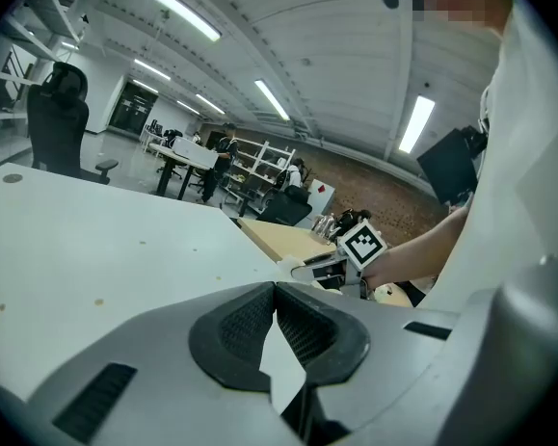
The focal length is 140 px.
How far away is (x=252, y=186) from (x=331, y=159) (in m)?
2.176

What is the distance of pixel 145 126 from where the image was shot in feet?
10.900

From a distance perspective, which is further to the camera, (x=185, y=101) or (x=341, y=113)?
(x=185, y=101)

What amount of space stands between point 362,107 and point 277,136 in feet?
9.915

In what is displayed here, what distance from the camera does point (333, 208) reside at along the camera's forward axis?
3460 mm

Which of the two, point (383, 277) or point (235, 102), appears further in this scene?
point (235, 102)

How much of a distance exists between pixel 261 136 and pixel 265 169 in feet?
5.214

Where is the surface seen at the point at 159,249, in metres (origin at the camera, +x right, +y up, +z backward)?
(-0.233, -0.057, -0.235)

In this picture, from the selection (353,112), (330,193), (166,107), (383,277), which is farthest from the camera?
(166,107)

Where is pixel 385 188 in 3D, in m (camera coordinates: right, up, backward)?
(2.471, 0.757, -2.899)

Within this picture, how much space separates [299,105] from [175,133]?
2914mm

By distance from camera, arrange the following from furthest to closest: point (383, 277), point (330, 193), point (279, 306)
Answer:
point (330, 193), point (383, 277), point (279, 306)

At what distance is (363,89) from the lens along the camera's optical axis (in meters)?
1.476

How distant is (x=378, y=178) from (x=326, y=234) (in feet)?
9.764

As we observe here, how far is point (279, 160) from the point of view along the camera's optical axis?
11.969ft

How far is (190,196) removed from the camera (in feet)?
8.392

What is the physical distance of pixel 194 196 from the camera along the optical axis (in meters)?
2.676

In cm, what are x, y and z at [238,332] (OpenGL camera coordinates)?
(-2.2, -6.4, -7.2)

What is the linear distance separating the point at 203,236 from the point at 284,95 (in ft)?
11.794

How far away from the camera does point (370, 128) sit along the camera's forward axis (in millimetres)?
2283

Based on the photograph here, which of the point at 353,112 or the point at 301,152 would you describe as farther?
the point at 301,152

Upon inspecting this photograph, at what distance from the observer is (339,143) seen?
3475mm

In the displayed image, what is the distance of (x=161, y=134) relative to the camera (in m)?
3.626
